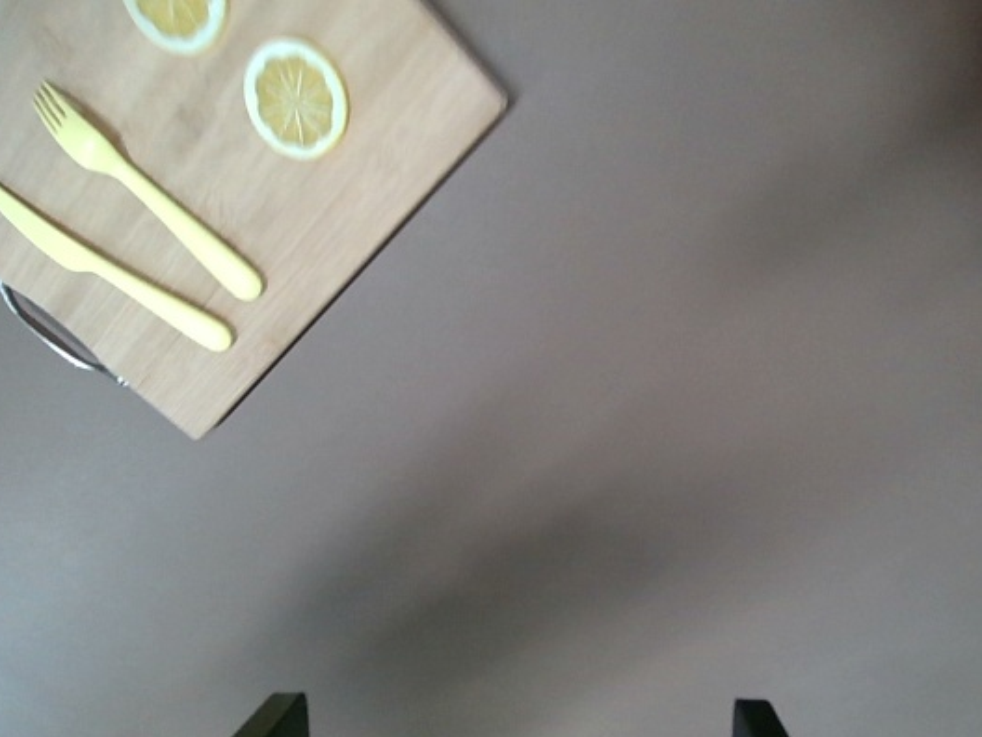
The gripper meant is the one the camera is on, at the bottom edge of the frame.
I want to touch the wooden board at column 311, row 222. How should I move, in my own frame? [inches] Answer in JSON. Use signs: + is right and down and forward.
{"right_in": -5.8, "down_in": -6.5, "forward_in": 11.8}
